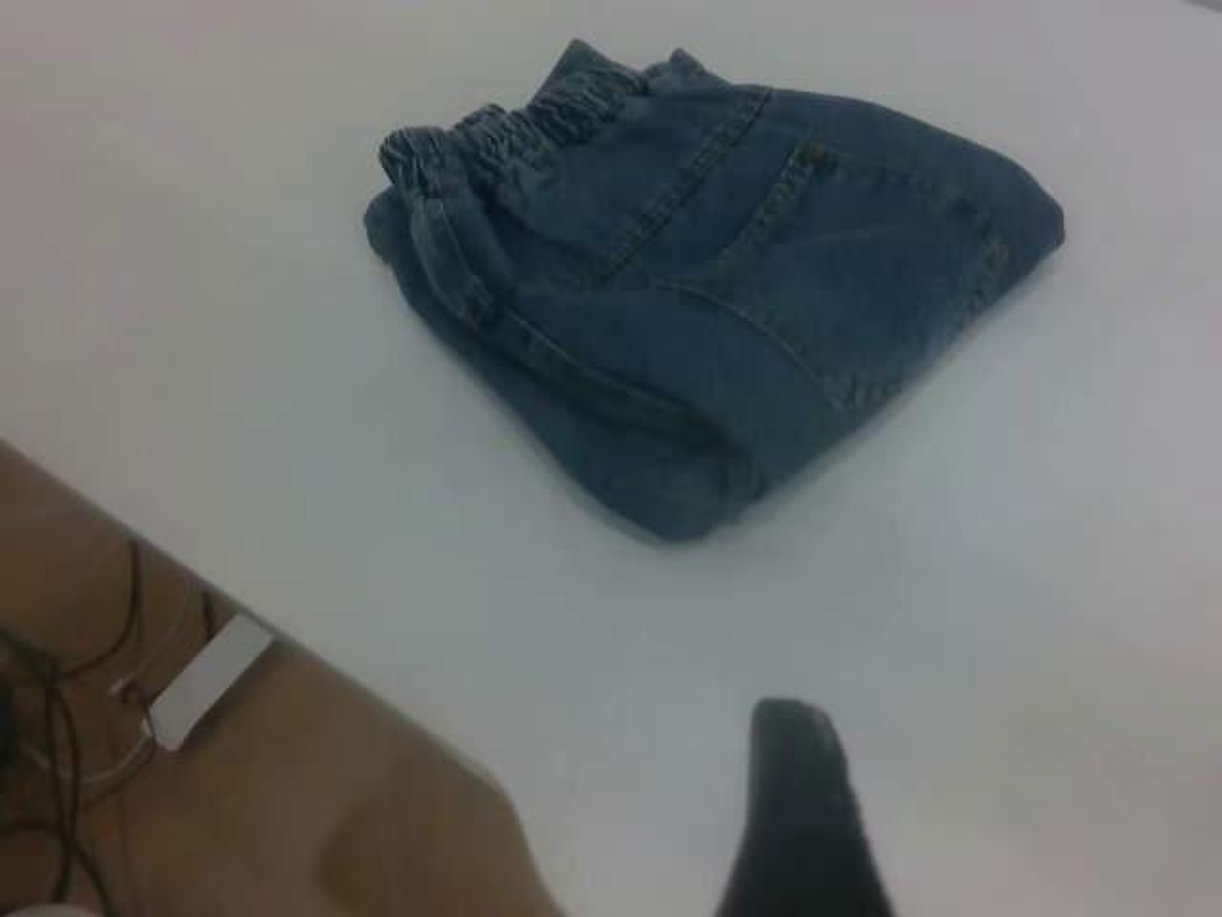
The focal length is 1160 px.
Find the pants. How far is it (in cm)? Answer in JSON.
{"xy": [745, 287], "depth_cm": 49.7}
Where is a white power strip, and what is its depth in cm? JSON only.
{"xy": [207, 677], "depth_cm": 149.9}
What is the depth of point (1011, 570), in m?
0.482
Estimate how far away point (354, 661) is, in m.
0.487
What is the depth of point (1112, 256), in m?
0.569
